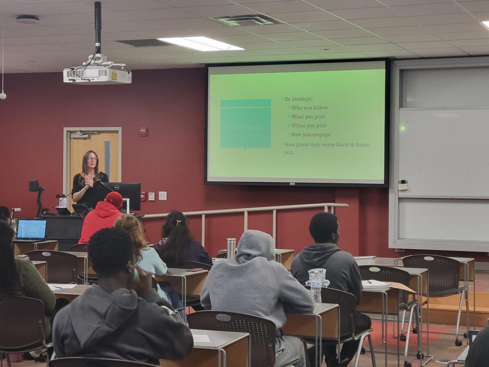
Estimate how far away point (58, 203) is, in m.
7.852
